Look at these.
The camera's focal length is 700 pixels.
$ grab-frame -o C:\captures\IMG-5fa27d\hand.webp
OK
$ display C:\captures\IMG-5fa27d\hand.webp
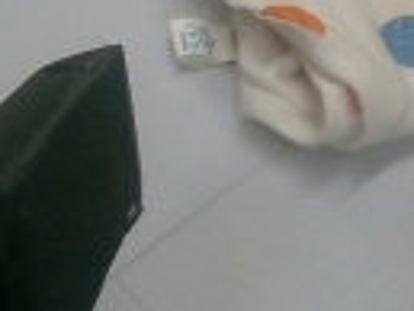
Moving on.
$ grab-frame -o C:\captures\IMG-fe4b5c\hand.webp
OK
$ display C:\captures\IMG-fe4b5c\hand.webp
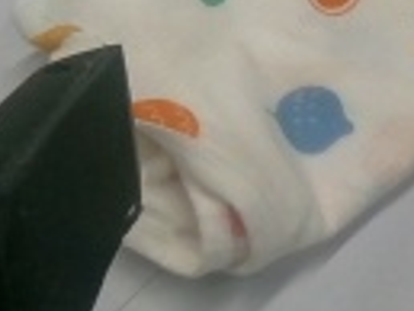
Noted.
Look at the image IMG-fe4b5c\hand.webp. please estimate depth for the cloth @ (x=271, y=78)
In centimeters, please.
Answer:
Looks like 25.2 centimeters.
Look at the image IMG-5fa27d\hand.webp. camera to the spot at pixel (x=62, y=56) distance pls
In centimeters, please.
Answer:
29.3 centimeters, roughly.
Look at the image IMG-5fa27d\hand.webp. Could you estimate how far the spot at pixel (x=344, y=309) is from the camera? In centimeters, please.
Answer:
About 23.4 centimeters from the camera.
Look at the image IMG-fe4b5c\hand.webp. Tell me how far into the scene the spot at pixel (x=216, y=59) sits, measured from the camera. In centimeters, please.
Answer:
Around 24.3 centimeters.
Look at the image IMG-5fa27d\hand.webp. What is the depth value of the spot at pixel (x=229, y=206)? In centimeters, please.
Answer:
I'd say 25.6 centimeters.
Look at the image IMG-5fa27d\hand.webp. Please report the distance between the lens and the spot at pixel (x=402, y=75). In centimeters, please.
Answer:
The spot at pixel (x=402, y=75) sits about 26.2 centimeters away.
